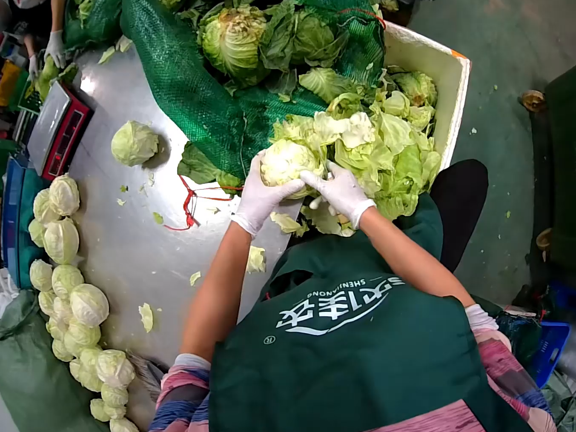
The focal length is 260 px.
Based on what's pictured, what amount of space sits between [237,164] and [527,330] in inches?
53.00

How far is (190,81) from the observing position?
0.412 meters

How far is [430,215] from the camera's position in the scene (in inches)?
18.72

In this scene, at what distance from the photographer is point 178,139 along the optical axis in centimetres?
59.8

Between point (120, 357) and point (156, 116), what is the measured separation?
0.723 m

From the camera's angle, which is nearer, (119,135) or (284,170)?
(284,170)

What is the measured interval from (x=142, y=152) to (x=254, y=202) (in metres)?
0.345

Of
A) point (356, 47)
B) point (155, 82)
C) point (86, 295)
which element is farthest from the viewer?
point (86, 295)

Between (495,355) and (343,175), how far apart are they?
1.167ft

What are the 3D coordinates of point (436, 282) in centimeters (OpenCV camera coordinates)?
(19.6, 9.1, 30.0)

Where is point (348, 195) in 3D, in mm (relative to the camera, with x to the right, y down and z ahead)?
(96, -32, 410)

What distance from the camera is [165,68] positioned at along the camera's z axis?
39.2 cm

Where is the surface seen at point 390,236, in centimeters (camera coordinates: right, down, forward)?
(15.1, 3.1, 36.5)

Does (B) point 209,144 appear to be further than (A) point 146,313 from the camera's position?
No

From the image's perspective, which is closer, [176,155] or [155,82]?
[155,82]

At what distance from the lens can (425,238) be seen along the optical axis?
1.458ft

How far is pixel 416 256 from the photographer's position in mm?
338

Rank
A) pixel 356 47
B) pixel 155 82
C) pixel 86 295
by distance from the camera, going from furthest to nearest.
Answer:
pixel 86 295 > pixel 356 47 > pixel 155 82

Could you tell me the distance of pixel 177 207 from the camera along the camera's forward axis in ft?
1.956

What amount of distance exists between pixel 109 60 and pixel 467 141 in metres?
1.740

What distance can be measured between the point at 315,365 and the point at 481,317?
0.229 m

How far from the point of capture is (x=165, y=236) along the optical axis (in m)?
0.606

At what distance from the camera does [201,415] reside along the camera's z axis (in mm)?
177
